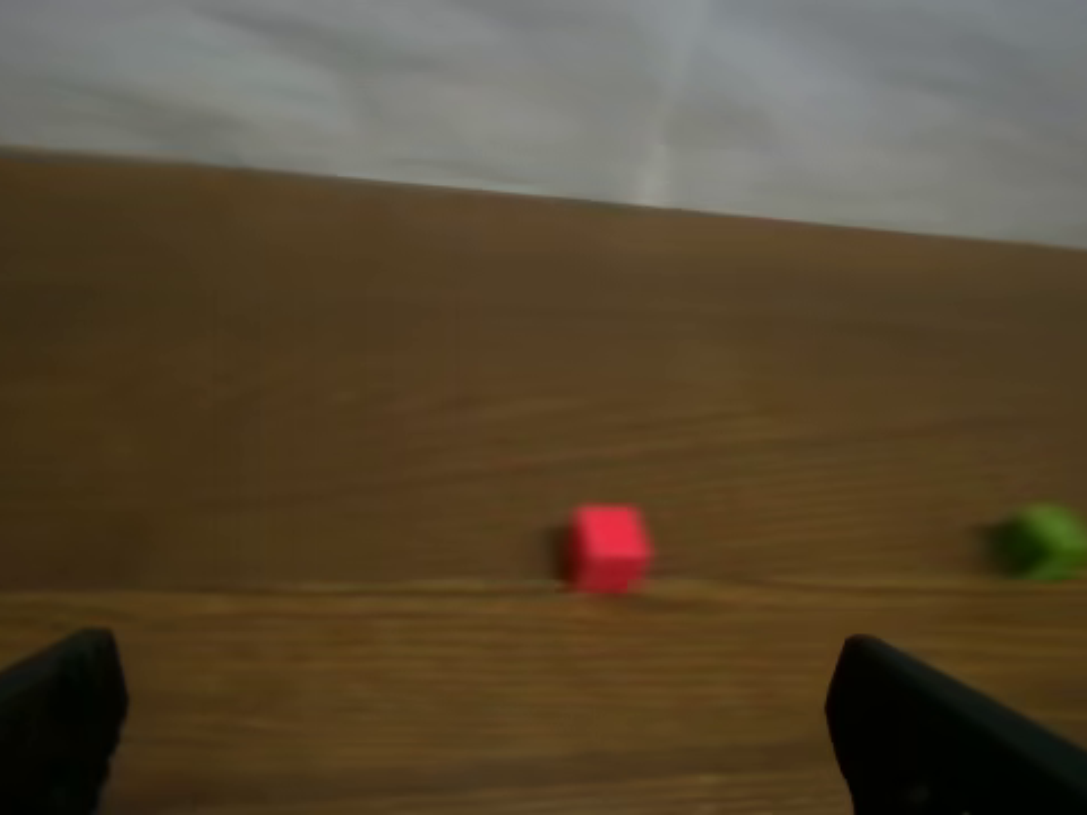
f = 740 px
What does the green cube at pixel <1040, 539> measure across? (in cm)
4 centimeters
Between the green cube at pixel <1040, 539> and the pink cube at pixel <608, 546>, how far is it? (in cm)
23 centimeters
